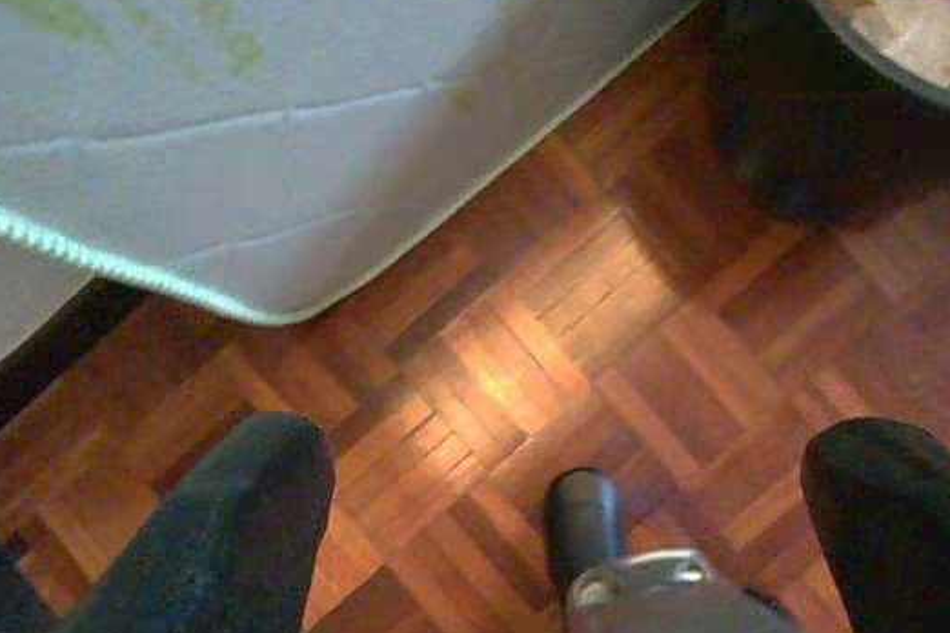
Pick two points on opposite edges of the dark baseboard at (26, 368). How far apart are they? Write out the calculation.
True size ≈ 4.1 cm
Edge pixels: (13, 353), (44, 389)
Apparent size = √((44 − 13)² + (389 − 353)²) = 48 px
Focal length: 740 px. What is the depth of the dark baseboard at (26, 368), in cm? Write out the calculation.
Depth = focal length × true size ÷ apparent size = 740 × 4.1 ÷ 48 = 63.2 cm
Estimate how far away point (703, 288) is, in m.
0.645
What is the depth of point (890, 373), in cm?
63.7
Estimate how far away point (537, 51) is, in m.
0.517
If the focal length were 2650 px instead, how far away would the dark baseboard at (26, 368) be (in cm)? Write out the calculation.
Depth = focal length × true size ÷ apparent size = 2650 × 4.1 ÷ 48 = 226.4 cm
